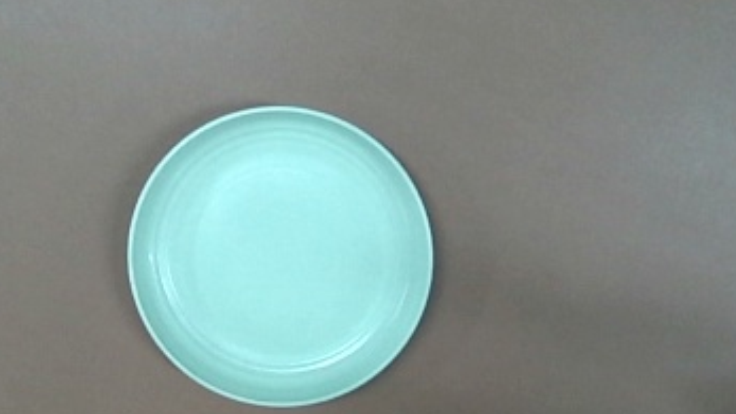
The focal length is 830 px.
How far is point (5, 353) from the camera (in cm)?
58.3
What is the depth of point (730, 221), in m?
0.549
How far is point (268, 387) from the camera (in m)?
0.567
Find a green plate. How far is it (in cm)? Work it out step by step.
Pixel: (278, 226)
Endpoints: (144, 188), (416, 324)
Apparent size = sqrt((416 - 144)^2 + (324 - 188)^2) = 304 px
Physical size ≈ 19.8 cm
Depth = focal length * physical size / apparent size = 830 * 19.8 / 304 = 54.1 cm
